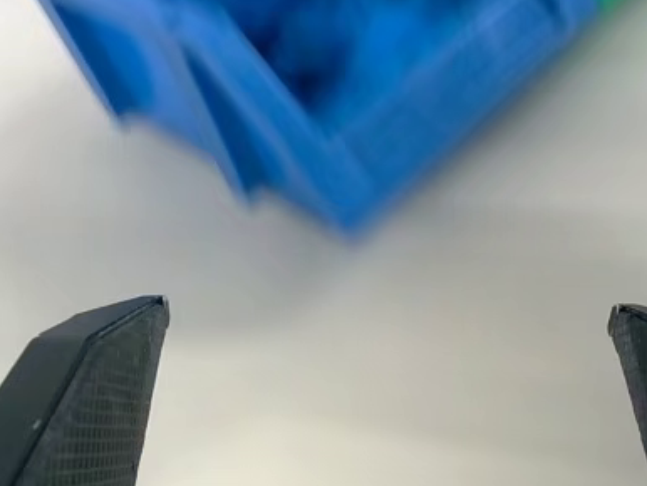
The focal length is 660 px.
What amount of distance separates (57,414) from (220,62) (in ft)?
0.475

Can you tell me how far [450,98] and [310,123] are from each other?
0.147 ft

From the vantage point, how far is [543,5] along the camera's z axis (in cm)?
21.7

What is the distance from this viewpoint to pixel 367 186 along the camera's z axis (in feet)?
0.627

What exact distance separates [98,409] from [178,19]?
0.494 ft

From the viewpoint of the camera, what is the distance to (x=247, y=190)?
0.233 meters

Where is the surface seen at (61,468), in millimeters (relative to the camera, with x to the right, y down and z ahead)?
(-26, 22, 65)

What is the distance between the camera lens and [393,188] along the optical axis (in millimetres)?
195

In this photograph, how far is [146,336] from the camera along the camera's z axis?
9.3cm

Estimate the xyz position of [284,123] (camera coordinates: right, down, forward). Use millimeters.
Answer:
(-11, -33, 188)

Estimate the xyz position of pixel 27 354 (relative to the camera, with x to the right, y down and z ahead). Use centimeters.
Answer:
(-3.3, 1.3, 7.4)

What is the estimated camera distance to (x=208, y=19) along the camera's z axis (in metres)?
0.194

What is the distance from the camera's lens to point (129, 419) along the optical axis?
8.4cm

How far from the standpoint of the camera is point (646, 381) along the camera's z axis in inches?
3.54

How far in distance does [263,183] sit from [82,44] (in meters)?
0.104

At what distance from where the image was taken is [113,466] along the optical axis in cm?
7.7
